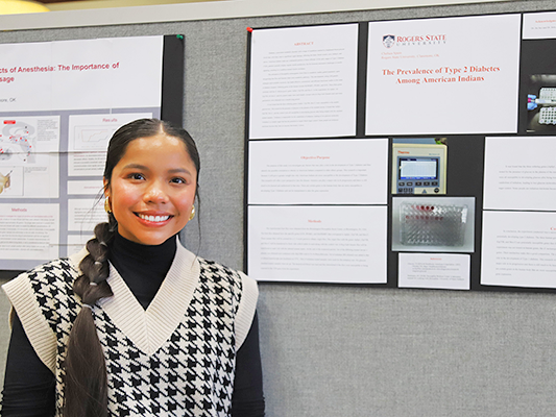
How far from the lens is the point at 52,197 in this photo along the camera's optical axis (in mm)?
1176

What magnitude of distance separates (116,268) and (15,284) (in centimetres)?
18

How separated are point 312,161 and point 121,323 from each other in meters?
0.55

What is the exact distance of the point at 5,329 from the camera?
1191 millimetres

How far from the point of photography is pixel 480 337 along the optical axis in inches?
40.4

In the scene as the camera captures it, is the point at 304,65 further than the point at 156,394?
Yes

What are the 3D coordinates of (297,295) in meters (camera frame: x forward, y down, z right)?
(1.09, 0.21, 0.05)

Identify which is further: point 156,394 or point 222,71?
point 222,71

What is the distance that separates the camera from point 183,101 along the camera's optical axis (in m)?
1.14

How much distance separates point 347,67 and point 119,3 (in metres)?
1.49

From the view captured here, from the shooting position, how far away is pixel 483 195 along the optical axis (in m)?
1.02

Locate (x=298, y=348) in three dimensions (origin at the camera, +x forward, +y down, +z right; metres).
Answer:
(1.09, 0.33, 0.05)

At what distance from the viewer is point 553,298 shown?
100 centimetres

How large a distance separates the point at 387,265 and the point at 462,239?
0.18 m

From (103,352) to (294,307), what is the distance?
442mm

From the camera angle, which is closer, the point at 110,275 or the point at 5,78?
the point at 110,275

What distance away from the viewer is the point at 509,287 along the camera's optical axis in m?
1.01

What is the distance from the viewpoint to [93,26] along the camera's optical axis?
1178mm

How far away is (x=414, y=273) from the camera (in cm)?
105

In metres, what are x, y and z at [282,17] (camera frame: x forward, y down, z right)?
(1.11, -0.46, 0.01)

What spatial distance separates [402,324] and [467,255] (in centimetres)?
22
